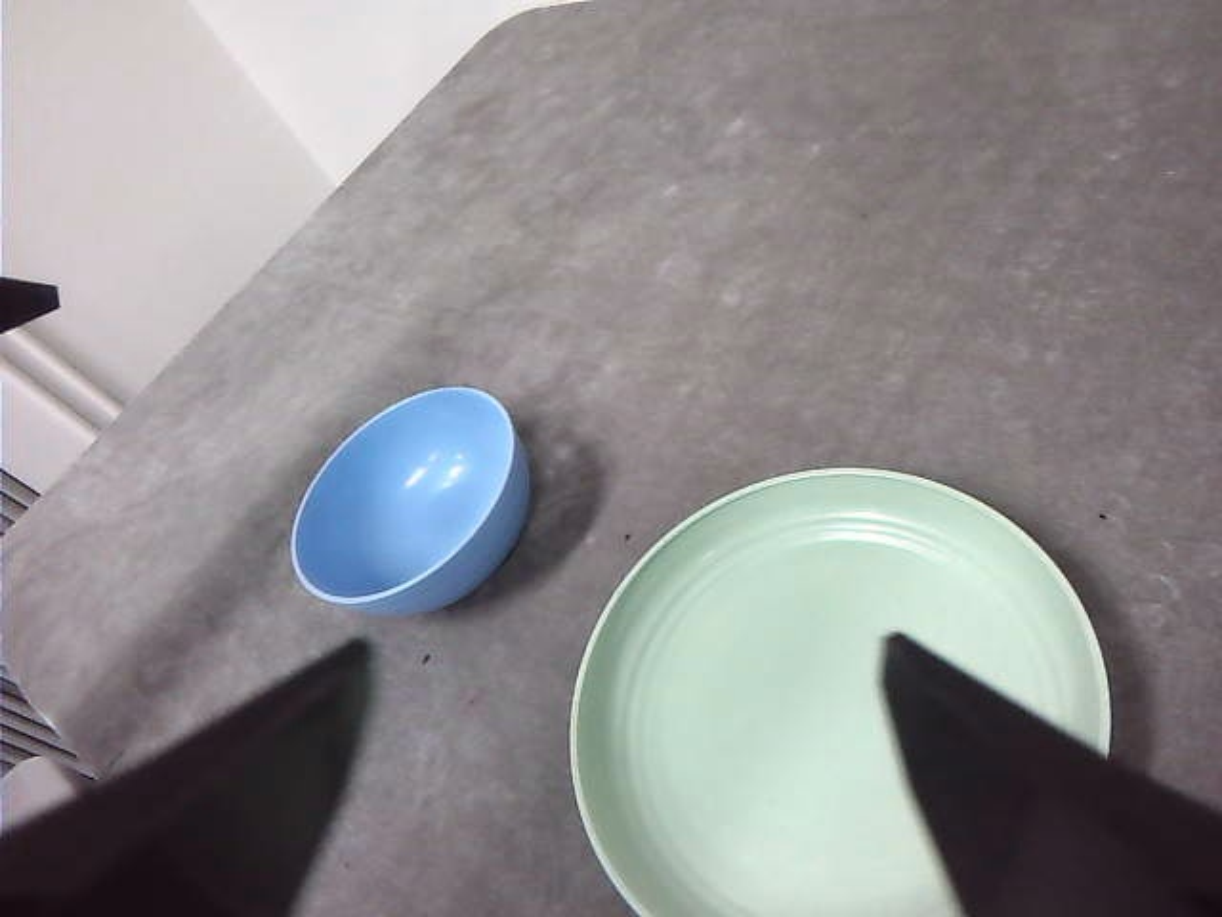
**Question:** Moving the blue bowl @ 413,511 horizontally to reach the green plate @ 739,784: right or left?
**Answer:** right

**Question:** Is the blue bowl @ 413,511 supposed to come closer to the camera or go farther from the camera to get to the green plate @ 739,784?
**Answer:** closer

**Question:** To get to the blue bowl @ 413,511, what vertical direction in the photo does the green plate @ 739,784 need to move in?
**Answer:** up

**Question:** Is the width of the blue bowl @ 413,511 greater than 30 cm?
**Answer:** No

